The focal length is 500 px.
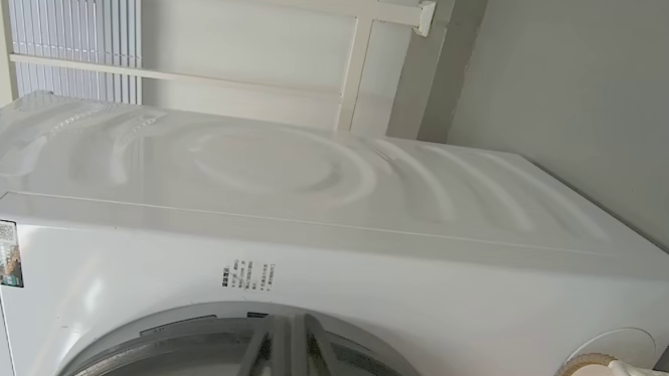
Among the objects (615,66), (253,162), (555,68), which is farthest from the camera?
(555,68)

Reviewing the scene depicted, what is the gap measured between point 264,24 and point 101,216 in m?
0.809

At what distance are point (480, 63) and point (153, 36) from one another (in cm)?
68.1

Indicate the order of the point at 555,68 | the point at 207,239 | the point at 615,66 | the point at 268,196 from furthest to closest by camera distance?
the point at 555,68
the point at 615,66
the point at 268,196
the point at 207,239

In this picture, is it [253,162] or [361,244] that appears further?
[253,162]

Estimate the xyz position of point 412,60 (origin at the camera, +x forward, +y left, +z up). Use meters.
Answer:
(1.153, -0.165, 0.275)

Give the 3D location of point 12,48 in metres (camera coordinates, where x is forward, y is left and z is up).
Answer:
(0.956, 0.650, 0.285)

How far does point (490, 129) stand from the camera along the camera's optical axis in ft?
3.171

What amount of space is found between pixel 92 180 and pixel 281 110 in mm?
744

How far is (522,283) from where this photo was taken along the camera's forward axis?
453 mm

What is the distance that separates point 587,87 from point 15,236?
0.728 meters

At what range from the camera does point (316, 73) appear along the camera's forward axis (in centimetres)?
116.3

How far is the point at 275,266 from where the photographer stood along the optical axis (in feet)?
1.359

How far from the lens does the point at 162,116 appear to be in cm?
68.2

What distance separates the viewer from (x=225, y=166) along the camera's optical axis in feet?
1.794

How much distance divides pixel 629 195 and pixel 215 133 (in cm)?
50.9

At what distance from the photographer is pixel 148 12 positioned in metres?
1.054

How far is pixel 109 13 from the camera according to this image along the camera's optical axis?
39.95 inches

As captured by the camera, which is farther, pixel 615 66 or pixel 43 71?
pixel 43 71

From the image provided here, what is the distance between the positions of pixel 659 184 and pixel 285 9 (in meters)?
0.792

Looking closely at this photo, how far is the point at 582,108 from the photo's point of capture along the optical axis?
0.746 meters

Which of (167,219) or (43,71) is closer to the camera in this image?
(167,219)

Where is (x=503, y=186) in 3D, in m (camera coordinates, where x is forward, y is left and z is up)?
(0.637, -0.202, 0.000)
